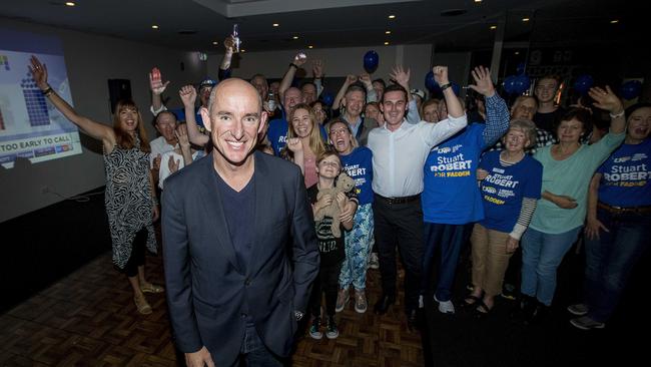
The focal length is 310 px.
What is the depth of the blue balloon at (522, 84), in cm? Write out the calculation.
Edge pixels: (522, 73), (522, 93)
Actual span ≈ 27.6 cm
Span in the image = 93 − 73 = 20 px
Depth = focal length × actual span ÷ span in the image = 310 × 27.6 ÷ 20 = 427.8 cm
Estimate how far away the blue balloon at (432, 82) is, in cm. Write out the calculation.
Edge pixels: (428, 72), (437, 92)
Actual span ≈ 32.8 cm
Span in the image = √((437 − 428)² + (92 − 72)²) = 22 px
Depth = focal length × actual span ÷ span in the image = 310 × 32.8 ÷ 22 = 462.2 cm
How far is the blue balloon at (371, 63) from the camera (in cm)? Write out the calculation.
Edge pixels: (370, 50), (370, 74)
Actual span ≈ 38.8 cm
Span in the image = 74 − 50 = 24 px
Depth = focal length × actual span ÷ span in the image = 310 × 38.8 ÷ 24 = 501.2 cm
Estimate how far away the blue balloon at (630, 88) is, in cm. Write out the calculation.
Edge pixels: (620, 88), (641, 88)
Actual span ≈ 30.8 cm
Span in the image = 641 − 620 = 21 px
Depth = focal length × actual span ÷ span in the image = 310 × 30.8 ÷ 21 = 454.7 cm
